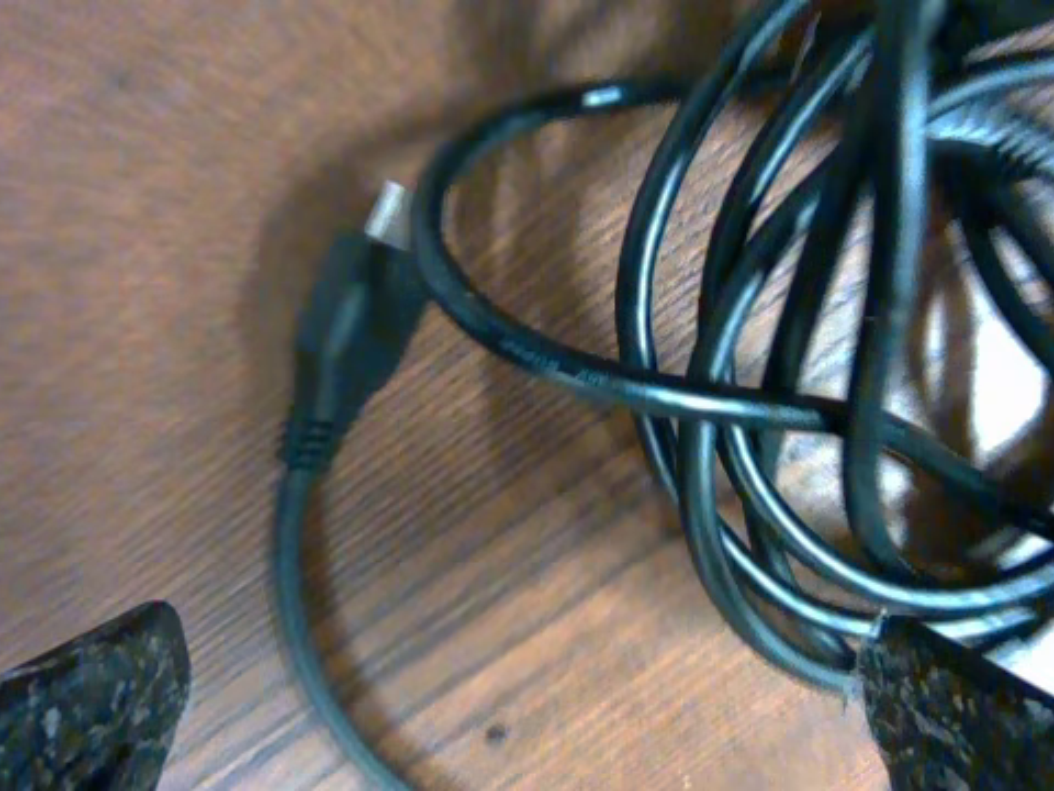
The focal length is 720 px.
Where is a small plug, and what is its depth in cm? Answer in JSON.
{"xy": [356, 326], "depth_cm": 12.5}
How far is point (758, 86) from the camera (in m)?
0.130
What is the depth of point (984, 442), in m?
0.141
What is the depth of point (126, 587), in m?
0.139
